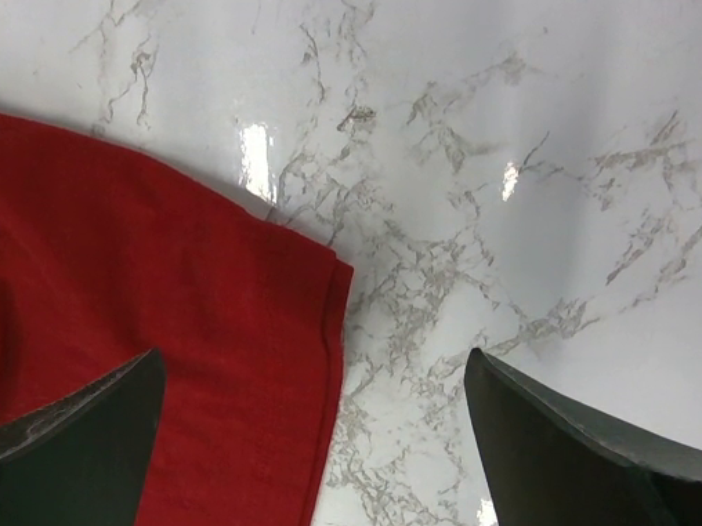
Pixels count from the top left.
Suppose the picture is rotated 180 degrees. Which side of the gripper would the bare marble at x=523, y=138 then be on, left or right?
Left.
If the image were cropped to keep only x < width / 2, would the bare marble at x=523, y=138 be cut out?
Yes.
